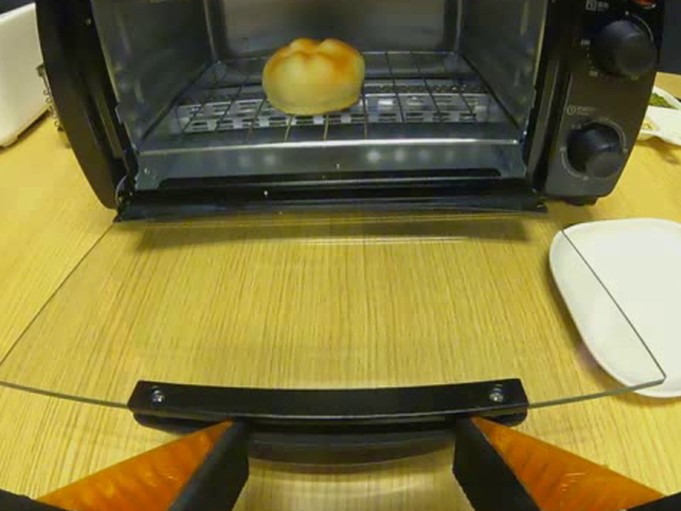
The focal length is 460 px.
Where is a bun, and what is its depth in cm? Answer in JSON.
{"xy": [316, 68], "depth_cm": 26.4}
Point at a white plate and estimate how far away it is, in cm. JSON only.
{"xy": [674, 298], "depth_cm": 21.3}
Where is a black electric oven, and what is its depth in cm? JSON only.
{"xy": [501, 25], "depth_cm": 26.3}
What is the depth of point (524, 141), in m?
0.25
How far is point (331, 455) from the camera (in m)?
0.14
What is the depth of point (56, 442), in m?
0.16
